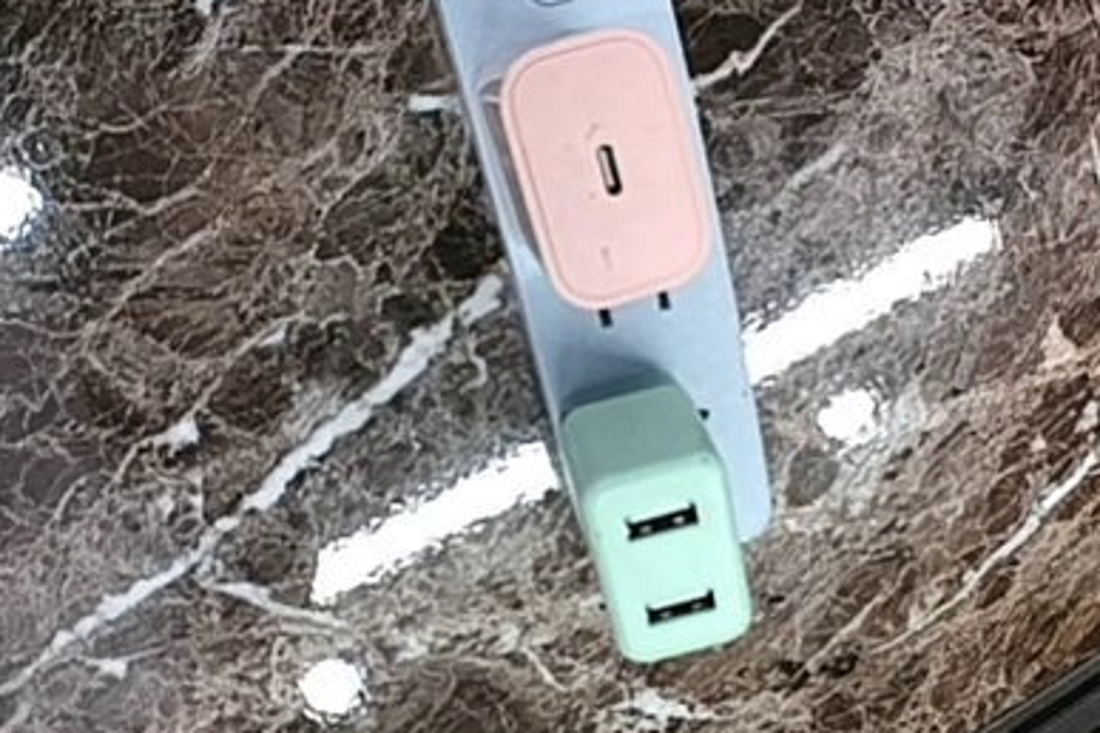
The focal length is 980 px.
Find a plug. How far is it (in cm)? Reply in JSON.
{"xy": [643, 467], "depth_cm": 16.3}
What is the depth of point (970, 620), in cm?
28.5
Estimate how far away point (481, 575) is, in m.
0.246
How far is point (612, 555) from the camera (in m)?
0.167
